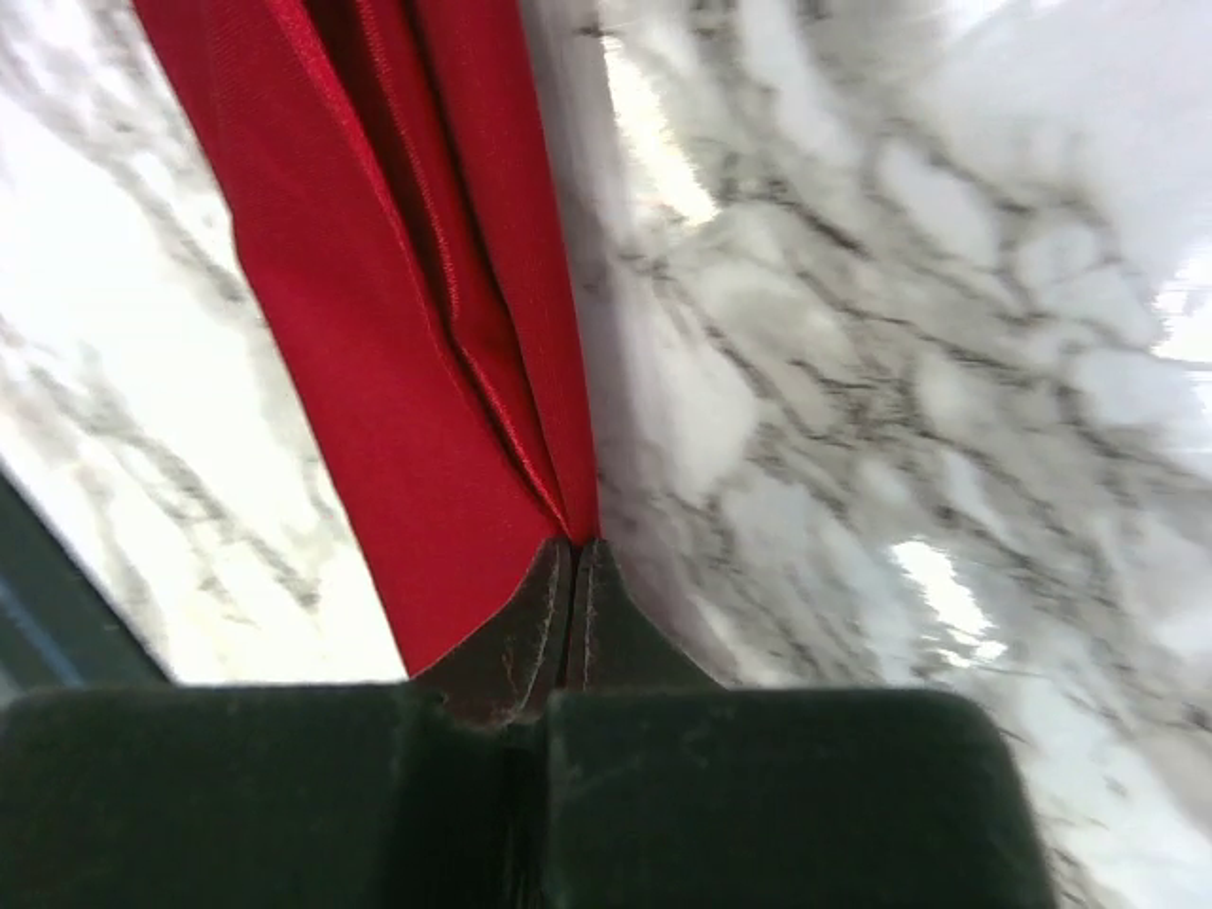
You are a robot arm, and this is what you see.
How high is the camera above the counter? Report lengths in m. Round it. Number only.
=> 0.13
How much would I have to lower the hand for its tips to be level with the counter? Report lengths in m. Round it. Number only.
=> 0.02
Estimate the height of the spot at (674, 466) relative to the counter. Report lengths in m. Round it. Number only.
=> 0.00
